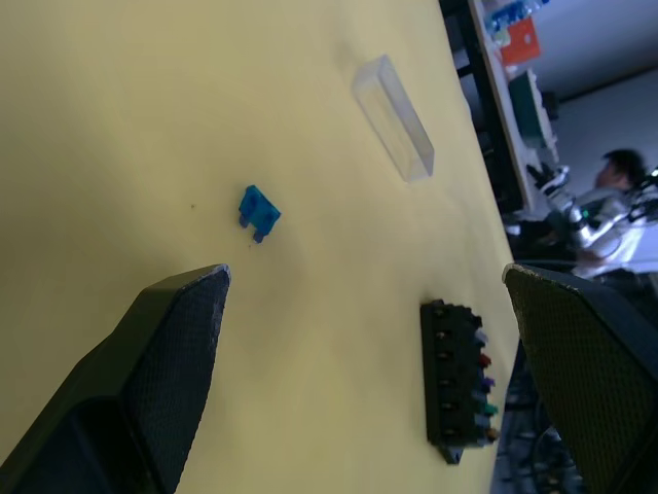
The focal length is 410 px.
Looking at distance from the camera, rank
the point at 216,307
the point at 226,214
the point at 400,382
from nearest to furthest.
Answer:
1. the point at 216,307
2. the point at 226,214
3. the point at 400,382

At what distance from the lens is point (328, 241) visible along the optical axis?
20.2 cm

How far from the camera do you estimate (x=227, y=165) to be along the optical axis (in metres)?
0.153

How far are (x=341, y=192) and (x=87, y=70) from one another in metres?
0.138

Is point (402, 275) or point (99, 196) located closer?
point (99, 196)

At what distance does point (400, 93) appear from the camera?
0.273 meters

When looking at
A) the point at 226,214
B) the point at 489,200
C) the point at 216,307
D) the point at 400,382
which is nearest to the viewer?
the point at 216,307

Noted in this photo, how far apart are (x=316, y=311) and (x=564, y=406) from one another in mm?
115

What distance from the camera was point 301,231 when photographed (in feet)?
0.603

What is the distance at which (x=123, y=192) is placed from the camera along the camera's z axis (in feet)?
0.376

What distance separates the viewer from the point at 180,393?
2.76 inches

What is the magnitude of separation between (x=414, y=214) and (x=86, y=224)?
9.91 inches

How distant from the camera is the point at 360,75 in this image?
0.261 m

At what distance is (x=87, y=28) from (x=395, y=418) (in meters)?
0.218

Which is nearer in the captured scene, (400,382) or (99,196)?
(99,196)

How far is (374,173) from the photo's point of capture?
0.896ft

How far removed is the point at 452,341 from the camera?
0.874 ft

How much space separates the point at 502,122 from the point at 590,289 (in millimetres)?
1136

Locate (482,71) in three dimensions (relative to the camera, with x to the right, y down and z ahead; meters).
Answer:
(0.394, -0.445, 1.025)

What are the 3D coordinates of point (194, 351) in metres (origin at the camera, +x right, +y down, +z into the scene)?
(-0.025, 0.020, 0.077)

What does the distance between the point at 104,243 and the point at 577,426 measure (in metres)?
0.114

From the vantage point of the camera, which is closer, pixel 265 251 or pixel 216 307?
pixel 216 307

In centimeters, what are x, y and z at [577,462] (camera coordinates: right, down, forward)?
(4.5, 3.9, 7.3)
